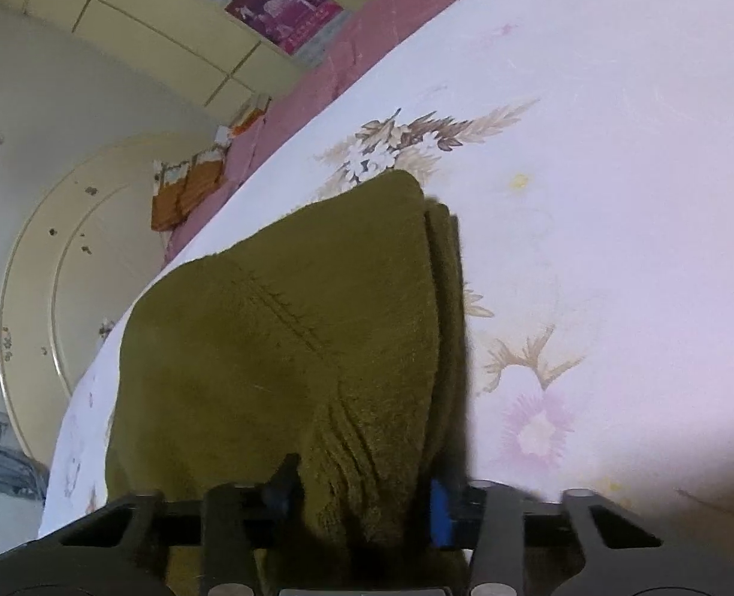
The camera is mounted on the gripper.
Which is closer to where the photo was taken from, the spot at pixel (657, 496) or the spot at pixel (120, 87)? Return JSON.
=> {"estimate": "spot at pixel (657, 496)"}
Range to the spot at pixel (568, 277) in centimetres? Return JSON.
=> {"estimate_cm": 14.4}
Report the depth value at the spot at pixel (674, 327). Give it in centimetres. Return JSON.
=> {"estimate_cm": 10.7}
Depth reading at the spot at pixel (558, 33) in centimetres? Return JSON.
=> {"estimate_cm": 20.7}
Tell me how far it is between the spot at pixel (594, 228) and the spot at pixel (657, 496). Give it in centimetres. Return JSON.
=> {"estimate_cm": 9.3}
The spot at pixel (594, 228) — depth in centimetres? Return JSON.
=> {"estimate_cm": 14.4}
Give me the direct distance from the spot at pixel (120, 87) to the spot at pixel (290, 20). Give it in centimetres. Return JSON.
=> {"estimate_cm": 88.7}
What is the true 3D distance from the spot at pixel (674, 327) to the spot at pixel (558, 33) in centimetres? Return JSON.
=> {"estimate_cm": 19.0}
